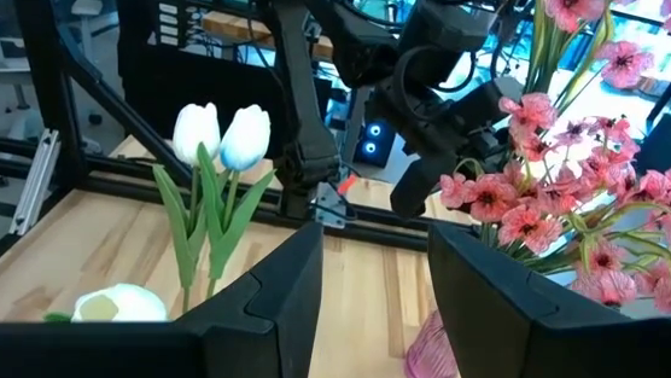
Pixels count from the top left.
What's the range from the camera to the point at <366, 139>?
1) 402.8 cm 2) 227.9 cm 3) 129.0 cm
2
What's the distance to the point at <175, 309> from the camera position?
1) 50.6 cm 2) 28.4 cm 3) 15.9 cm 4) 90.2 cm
1
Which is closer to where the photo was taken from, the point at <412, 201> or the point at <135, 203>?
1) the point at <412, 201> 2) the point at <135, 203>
1
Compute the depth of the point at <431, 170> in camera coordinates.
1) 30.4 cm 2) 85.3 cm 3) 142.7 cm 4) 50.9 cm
1
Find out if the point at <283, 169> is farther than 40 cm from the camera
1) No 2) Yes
2
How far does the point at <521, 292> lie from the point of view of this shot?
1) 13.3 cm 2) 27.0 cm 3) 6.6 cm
3
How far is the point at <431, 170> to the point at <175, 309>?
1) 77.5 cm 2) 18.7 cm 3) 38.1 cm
3
